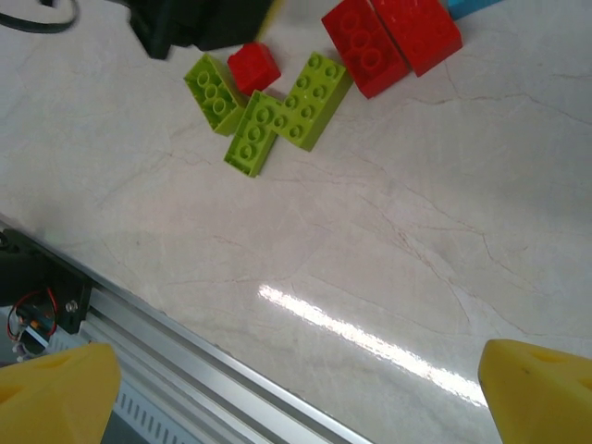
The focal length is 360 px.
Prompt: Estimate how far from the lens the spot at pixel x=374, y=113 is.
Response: 10.1 in

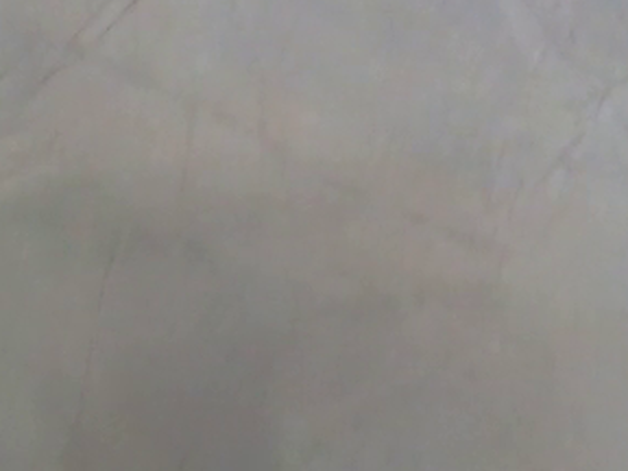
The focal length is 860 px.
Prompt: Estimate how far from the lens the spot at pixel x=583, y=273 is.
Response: 4.4 in

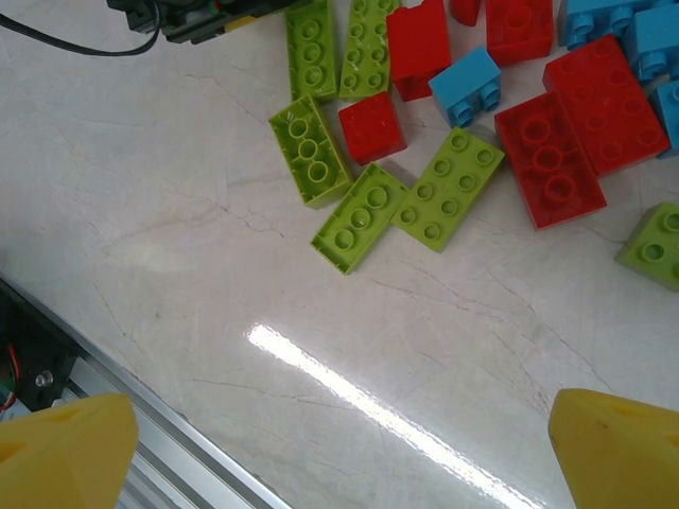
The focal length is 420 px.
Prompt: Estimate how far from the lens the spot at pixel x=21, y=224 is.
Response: 15.0 in

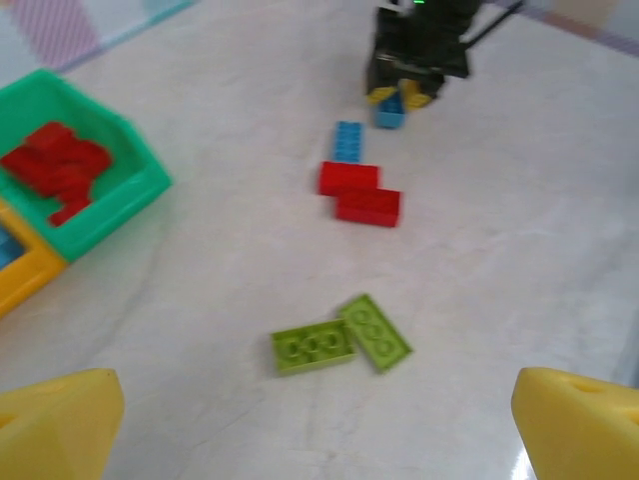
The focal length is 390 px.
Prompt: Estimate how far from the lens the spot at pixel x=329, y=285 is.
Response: 14.3 in

